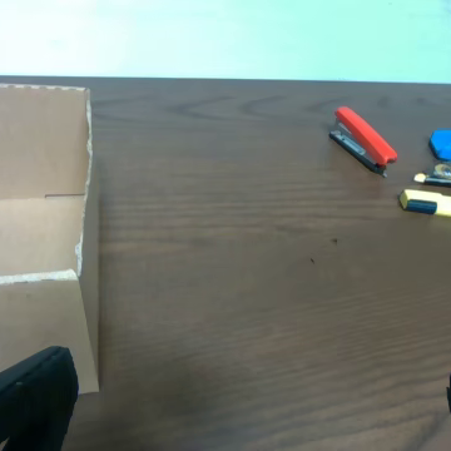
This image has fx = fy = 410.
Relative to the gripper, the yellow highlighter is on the right.
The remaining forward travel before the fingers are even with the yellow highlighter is 32.0 centimetres.
